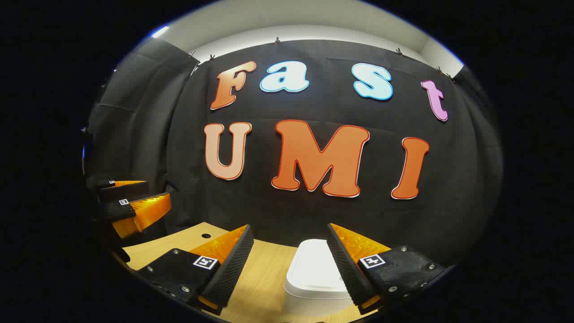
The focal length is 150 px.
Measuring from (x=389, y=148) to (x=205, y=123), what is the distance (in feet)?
3.260

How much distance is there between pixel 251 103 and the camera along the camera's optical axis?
0.611 metres

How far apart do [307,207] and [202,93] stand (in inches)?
40.06

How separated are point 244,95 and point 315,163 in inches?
20.30

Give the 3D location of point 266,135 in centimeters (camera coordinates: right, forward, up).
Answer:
(-9.3, 58.8, 14.1)

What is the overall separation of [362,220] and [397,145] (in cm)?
38.6

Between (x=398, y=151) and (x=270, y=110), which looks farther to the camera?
(x=270, y=110)

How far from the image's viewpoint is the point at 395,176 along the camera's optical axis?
46.7 centimetres

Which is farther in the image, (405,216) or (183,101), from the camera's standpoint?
(183,101)

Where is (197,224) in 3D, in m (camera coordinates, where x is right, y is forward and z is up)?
(-0.609, 0.750, -0.455)

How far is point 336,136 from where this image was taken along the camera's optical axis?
0.514 m

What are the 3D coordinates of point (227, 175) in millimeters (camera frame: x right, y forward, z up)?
(-301, 660, -58)

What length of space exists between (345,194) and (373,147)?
0.772 feet

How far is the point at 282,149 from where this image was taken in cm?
56.6

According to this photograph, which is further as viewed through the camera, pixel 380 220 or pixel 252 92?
pixel 252 92

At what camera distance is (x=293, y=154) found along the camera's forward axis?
0.556m

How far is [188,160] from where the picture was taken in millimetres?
721

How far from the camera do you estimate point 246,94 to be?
621 mm

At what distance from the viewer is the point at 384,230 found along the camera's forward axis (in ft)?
1.582

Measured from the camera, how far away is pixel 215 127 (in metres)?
0.672

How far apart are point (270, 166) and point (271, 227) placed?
0.325m
